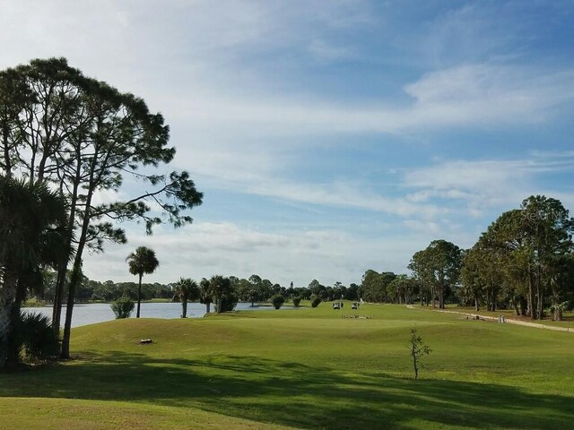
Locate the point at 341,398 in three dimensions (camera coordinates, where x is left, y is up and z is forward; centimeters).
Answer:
(-173, -584, 1689)

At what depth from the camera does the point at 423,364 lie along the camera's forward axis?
27.6 meters

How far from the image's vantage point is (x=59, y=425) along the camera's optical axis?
955 cm

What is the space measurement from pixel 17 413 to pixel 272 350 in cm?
2390

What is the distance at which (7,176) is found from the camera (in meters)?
22.2

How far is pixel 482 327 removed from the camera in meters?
46.4

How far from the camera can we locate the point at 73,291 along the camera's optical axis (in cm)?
3086

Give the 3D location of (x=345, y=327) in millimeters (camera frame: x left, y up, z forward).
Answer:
(-5306, -10166, 47938)

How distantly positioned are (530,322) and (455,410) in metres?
59.0

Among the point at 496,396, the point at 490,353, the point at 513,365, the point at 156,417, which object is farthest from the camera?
the point at 490,353

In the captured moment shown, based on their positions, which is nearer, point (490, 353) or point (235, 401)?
point (235, 401)

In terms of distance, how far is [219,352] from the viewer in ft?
110

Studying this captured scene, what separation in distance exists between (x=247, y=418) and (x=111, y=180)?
24352mm

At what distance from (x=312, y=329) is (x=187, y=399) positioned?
30.7m

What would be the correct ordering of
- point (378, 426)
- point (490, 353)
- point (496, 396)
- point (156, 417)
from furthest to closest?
point (490, 353), point (496, 396), point (378, 426), point (156, 417)

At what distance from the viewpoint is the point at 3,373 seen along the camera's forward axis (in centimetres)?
2131

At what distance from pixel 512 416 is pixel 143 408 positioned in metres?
10.1

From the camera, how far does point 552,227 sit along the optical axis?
247 feet

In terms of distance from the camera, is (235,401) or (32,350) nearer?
(235,401)

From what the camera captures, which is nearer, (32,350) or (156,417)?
(156,417)

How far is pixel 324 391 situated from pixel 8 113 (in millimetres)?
23003

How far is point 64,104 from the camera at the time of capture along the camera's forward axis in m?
29.7

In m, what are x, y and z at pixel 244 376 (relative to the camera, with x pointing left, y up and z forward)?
(1.74, -6.62, 21.72)
